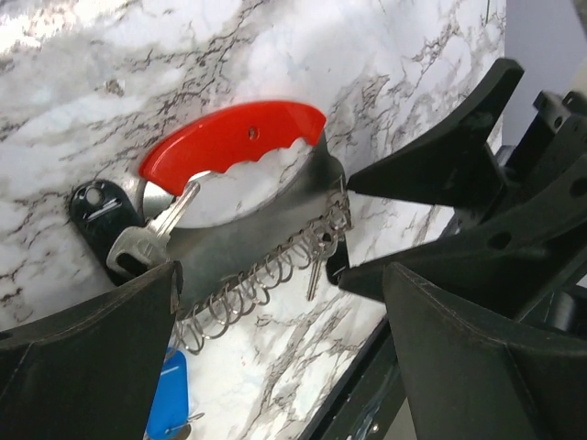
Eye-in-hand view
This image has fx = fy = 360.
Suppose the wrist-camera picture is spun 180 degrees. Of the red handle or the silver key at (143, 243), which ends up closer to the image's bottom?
The red handle

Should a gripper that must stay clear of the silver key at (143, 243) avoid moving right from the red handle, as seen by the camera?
No

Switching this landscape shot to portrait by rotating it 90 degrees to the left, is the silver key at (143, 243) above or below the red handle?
Below

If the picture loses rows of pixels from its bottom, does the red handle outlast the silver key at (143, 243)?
Yes

